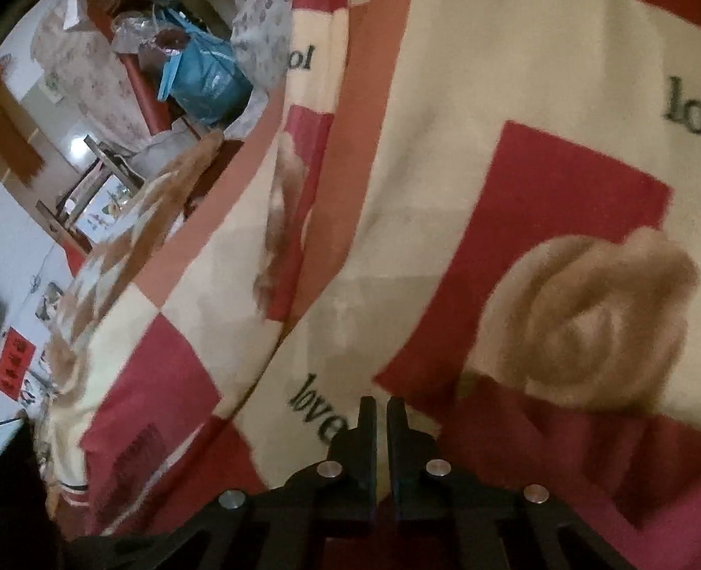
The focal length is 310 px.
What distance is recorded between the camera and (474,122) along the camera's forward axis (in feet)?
0.44

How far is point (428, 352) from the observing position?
0.15 meters

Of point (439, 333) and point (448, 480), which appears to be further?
point (439, 333)

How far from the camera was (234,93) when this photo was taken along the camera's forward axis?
659mm

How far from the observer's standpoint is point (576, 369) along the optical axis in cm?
11.1

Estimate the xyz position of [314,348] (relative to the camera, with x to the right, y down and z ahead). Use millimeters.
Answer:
(-22, 39, 188)

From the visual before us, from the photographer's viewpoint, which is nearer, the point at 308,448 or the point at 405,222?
the point at 308,448

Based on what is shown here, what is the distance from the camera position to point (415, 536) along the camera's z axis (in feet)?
0.19

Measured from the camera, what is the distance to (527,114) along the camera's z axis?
0.12m

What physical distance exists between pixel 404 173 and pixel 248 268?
15.3cm

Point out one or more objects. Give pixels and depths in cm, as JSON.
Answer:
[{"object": "garment", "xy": [599, 465], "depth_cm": 7.9}, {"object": "patchwork bedspread", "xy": [447, 120], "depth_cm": 14.4}, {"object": "blue bag", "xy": [209, 84], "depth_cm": 59.5}]

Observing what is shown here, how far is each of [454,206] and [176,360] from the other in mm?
258

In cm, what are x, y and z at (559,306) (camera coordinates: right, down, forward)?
(9.3, 0.7, 11.7)

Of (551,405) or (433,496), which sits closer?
(433,496)

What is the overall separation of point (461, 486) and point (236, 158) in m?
0.32

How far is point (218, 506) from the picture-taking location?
0.06m

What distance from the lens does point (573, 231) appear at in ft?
0.37

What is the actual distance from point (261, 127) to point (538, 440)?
319mm
